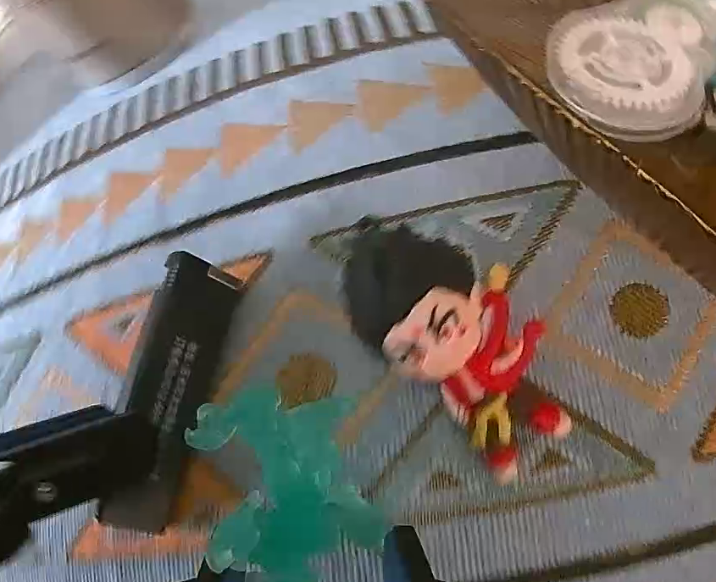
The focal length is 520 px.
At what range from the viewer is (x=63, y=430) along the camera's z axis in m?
0.104

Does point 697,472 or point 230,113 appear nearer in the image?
point 697,472

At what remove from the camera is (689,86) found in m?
0.123

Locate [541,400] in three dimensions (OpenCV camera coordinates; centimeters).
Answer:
(4.8, 2.7, 12.9)

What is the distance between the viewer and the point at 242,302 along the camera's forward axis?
0.158 m

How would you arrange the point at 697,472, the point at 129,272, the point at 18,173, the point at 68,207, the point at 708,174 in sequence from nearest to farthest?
the point at 697,472 < the point at 708,174 < the point at 129,272 < the point at 68,207 < the point at 18,173

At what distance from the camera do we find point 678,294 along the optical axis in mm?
132

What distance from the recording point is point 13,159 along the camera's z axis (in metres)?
0.223

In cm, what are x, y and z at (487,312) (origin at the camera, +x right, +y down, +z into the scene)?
(3.0, 0.4, 11.8)

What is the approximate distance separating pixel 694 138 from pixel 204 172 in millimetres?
166

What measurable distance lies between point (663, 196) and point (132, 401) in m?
0.127

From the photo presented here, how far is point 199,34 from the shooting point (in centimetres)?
21.9

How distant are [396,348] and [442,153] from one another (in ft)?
0.248

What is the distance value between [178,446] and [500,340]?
9.1 cm

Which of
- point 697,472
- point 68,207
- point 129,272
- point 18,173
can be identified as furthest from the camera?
point 18,173

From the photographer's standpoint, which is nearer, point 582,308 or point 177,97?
point 582,308

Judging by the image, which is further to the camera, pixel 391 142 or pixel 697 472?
pixel 391 142

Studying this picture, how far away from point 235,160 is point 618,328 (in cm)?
13.6

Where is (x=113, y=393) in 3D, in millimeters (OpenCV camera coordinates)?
(-81, 31, 157)

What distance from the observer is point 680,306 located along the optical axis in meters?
0.130

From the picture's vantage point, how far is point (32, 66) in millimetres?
258

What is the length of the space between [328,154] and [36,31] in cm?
14.8

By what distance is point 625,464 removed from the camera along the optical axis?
0.118 m
